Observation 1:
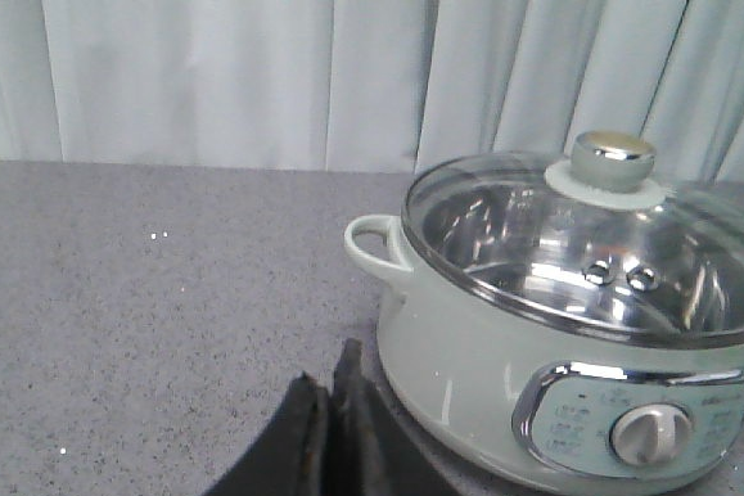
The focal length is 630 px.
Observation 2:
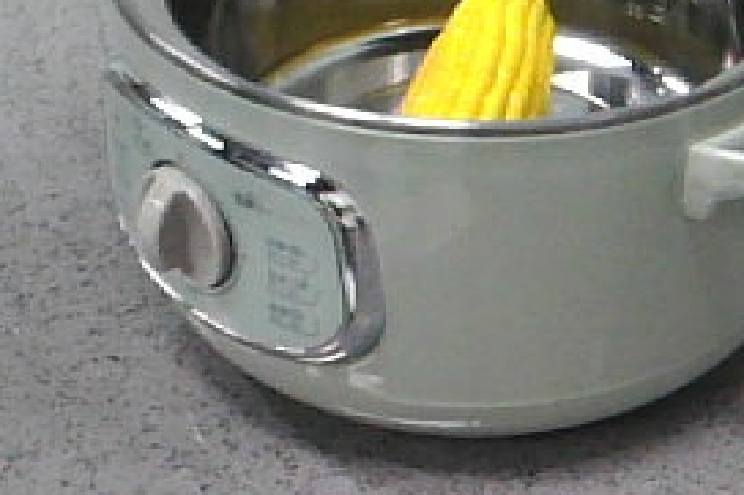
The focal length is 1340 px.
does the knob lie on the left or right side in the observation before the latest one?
right

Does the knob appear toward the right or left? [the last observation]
left

